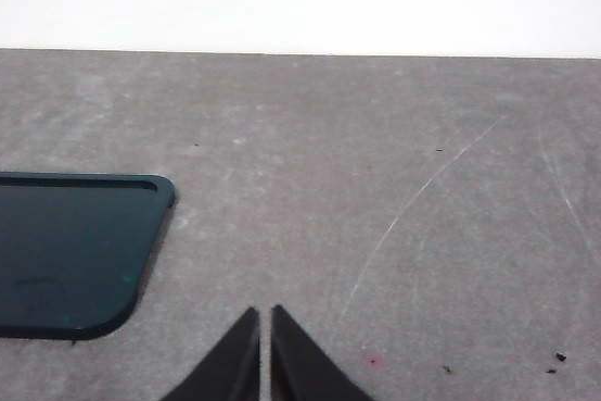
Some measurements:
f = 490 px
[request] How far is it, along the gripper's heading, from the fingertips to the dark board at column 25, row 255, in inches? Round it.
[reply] 7 in.
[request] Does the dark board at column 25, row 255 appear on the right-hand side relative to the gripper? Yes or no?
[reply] No.
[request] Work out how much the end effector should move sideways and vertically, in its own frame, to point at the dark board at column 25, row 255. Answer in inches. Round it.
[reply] 6 in left, 3 in down.
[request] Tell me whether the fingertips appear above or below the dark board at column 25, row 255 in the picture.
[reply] Below.
